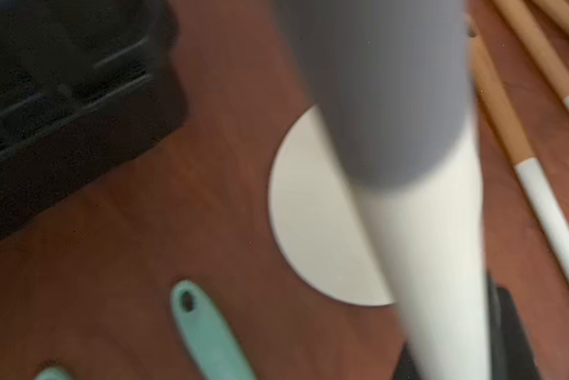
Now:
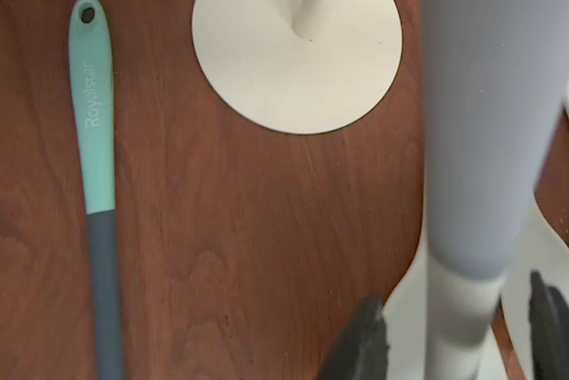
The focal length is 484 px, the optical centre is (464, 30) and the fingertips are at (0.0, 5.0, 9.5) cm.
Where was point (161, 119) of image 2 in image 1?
[300, 358]
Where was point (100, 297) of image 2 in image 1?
out of view
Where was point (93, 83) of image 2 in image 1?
[226, 365]
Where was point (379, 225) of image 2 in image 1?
[542, 330]
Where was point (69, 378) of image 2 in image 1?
out of view
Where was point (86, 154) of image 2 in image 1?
out of view
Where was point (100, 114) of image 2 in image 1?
out of view
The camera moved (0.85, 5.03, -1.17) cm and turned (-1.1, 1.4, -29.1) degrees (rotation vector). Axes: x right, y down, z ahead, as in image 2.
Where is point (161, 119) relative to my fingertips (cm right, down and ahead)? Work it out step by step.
Same point in image 1: (300, 358)
Lens distortion: small, but non-square pixels can throw off triangulation
Depth ~ 28.3 cm
Right of the camera ~ -17.8 cm
Down from the camera ~ 4.8 cm
Offset = (right, down, depth) - fingertips = (-17.8, 4.8, 28.3) - (0.0, 5.0, 9.5) = (-17.8, -0.2, 18.8) cm
If I closed now, would that point be between the fingertips? no
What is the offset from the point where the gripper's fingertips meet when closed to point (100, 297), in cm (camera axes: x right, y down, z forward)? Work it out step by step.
Same point in image 1: out of view, so can't triangulate
Depth ~ 23.8 cm
Right of the camera ~ -18.0 cm
Down from the camera ~ 12.3 cm
Offset = (right, down, depth) - fingertips = (-18.0, 12.3, 23.8) - (0.0, 5.0, 9.5) = (-18.0, 7.3, 14.3) cm
If I closed now, would that point be between the fingertips? no
